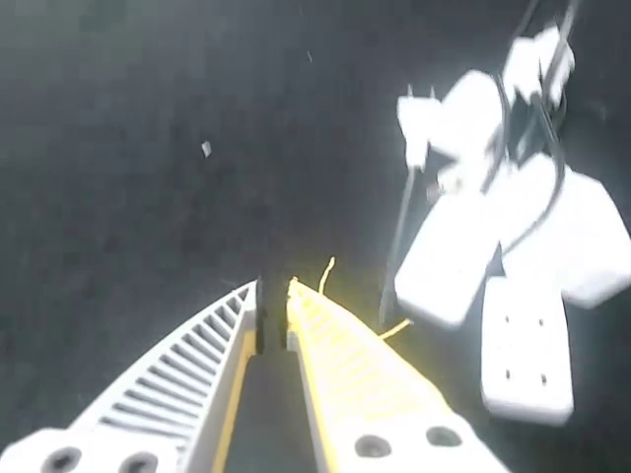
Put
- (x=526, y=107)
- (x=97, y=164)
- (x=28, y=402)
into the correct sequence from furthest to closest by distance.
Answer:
1. (x=97, y=164)
2. (x=526, y=107)
3. (x=28, y=402)

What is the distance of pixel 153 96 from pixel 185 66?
0.118 feet

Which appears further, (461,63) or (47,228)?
(461,63)

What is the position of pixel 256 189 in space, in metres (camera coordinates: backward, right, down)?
(-0.262, -0.028, -0.024)

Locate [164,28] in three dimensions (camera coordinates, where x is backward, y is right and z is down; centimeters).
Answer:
(-36.6, -11.4, -16.4)

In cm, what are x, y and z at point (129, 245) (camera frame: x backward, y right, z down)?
(-25.2, -9.8, 0.9)

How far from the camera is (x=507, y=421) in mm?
181

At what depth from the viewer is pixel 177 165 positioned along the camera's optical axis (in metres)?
0.283

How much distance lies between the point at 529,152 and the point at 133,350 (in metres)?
0.227

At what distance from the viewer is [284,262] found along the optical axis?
0.232m

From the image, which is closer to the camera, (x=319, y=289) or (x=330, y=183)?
(x=319, y=289)

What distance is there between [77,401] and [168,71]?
23.7cm

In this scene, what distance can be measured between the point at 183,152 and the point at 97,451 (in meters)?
0.240

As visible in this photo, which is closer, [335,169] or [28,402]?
[28,402]

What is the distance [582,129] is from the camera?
10.29 inches

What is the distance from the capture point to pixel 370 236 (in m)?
0.235

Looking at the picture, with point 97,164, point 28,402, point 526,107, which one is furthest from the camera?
point 97,164

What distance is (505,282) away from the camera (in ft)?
0.703

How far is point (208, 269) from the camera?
0.235m

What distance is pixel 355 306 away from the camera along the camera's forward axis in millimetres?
214

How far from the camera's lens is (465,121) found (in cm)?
25.4

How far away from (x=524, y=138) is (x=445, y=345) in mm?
127

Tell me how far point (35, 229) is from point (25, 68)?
0.551 ft
